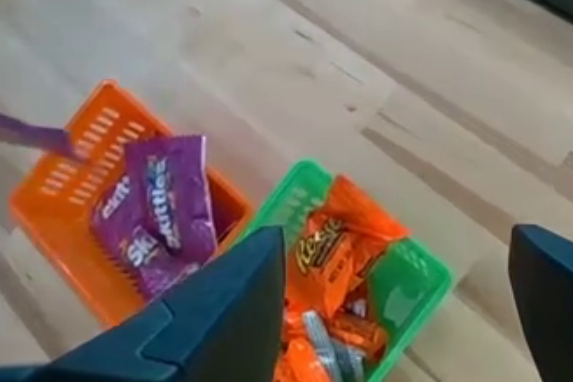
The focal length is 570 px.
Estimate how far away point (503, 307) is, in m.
0.339
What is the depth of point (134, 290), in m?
0.386
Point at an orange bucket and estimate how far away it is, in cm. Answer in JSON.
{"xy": [53, 200], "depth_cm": 40.6}
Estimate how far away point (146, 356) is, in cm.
6.0
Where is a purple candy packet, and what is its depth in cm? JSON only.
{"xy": [165, 165], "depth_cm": 36.3}
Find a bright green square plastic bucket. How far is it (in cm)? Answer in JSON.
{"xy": [410, 279], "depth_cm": 33.1}
